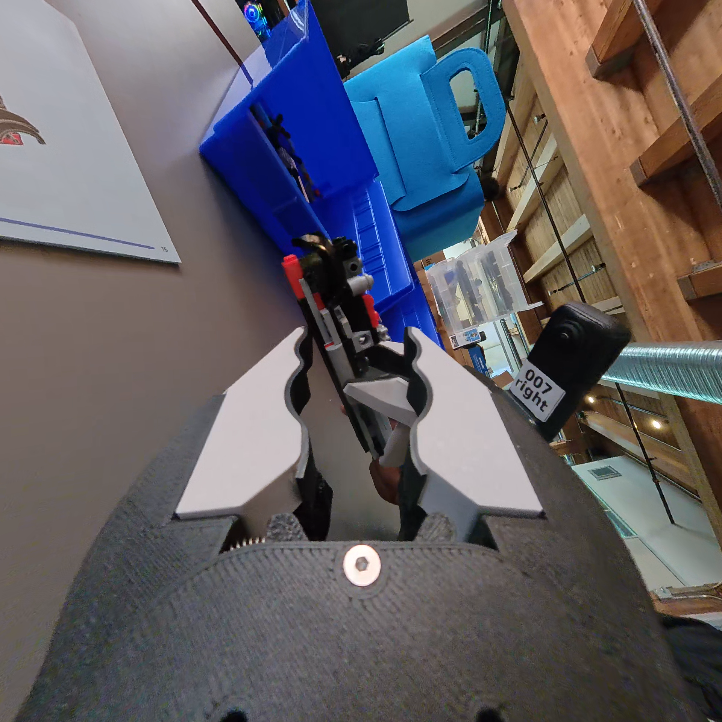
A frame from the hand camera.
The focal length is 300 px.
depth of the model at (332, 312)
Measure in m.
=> 0.14 m
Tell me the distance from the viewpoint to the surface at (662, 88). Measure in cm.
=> 278 cm
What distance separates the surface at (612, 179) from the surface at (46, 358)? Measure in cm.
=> 440 cm
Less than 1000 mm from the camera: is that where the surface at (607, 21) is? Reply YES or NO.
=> NO
